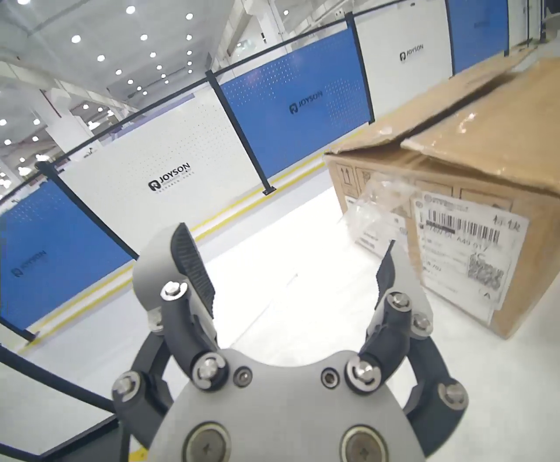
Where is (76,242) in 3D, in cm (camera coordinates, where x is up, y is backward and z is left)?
(-9.9, -170.6, 180.5)

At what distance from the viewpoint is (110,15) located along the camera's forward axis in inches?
140.20

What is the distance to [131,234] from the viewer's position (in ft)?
6.25

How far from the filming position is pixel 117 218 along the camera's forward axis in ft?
5.90

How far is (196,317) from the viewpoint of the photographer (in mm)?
79

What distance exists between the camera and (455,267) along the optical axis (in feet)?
0.63

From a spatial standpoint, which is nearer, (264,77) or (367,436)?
(367,436)

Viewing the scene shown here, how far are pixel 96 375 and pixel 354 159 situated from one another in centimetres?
179.2

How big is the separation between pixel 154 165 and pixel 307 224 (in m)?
1.83

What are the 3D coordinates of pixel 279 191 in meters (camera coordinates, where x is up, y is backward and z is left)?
(0.412, -2.167, 0.055)

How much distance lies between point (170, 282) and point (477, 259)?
0.22m

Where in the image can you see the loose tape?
(376,206)

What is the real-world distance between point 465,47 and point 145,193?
4.08 m

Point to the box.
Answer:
(472, 174)

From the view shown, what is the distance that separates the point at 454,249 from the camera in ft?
0.59

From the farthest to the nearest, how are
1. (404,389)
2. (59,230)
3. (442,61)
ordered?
(442,61) → (59,230) → (404,389)

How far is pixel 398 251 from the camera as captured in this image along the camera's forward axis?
11.0cm

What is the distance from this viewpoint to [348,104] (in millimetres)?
2215

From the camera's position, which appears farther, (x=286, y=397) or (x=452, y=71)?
(x=452, y=71)
